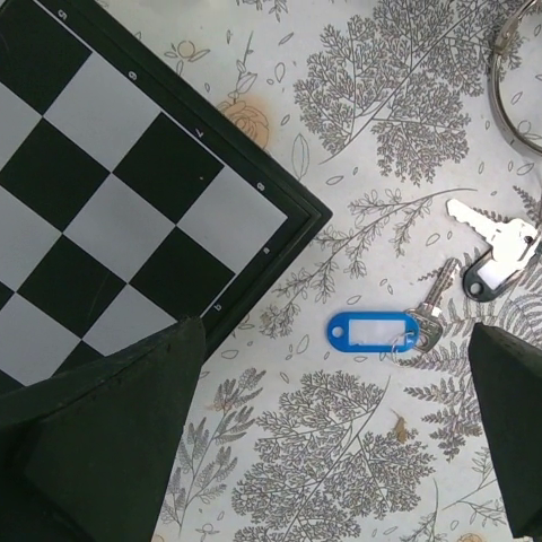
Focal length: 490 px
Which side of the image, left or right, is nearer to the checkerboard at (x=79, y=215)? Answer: left
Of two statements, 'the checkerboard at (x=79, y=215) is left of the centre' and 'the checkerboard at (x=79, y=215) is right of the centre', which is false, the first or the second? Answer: the second
